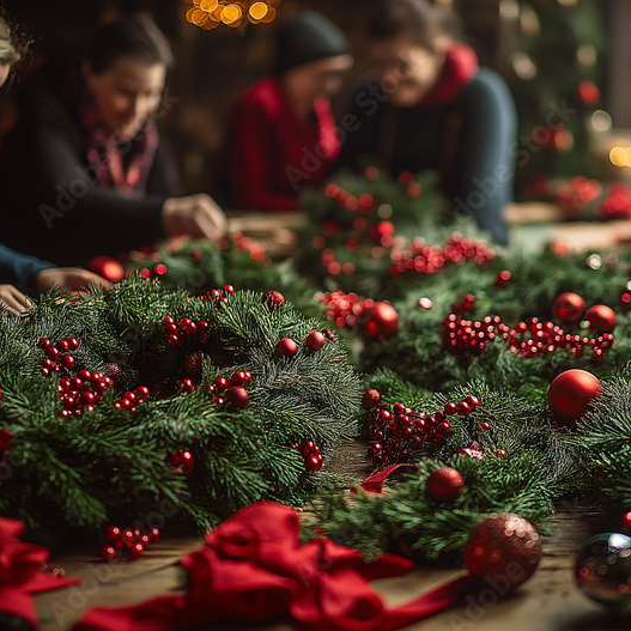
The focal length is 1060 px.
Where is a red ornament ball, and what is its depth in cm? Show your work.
Position in the image: (503, 551)
Opposite edges: (468, 568), (538, 533)
Apparent size = √((538 − 468)² + (568 − 533)²) = 78 px
Real size ≈ 8.4 cm
Depth = focal length × real size / apparent size = 1060 × 8.4 / 78 = 114.2 cm
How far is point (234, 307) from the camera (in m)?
1.394
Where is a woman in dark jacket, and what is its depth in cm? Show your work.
Position in the image: (435, 110)
Opposite edges: (375, 10), (507, 240)
Apparent size = √((507 − 375)² + (240 − 10)²) = 265 px
Real size ≈ 61.6 cm
Depth = focal length × real size / apparent size = 1060 × 61.6 / 265 = 246.4 cm
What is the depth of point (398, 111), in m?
2.522
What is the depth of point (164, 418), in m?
1.218
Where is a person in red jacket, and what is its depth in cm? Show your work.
Position in the image: (287, 119)
Opposite edges: (252, 210), (326, 18)
Apparent size = √((326 − 252)² + (210 − 18)²) = 206 px
Real size ≈ 55.7 cm
Depth = focal length × real size / apparent size = 1060 × 55.7 / 206 = 286.6 cm
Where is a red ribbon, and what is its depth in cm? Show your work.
Position in the image: (278, 584)
Opposite edges: (84, 613), (465, 581)
Apparent size = √((465 − 84)² + (613 − 581)²) = 382 px
Real size ≈ 40.3 cm
Depth = focal length × real size / apparent size = 1060 × 40.3 / 382 = 111.8 cm
